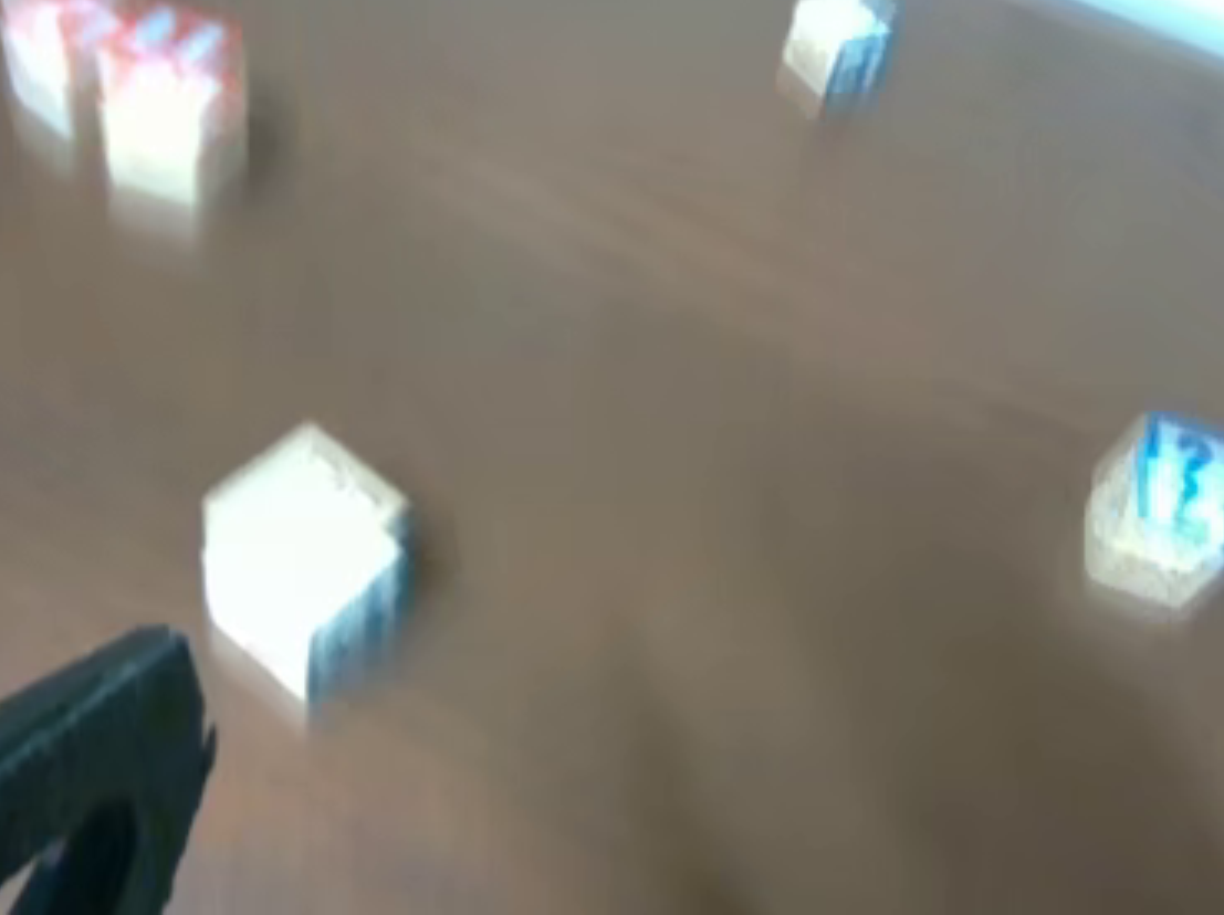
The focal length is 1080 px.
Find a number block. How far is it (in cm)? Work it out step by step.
Location: (840, 34)
Edges: (794, 22), (887, 47)
Span in the image = sqrt((887 - 794)**2 + (47 - 22)**2) = 96 px
Real span ~ 4.0 cm
Depth = focal length * real span / span in the image = 1080 * 4.0 / 96 = 45.0 cm
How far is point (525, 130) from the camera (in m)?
0.39
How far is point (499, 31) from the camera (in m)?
0.43
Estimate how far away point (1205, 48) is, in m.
0.59
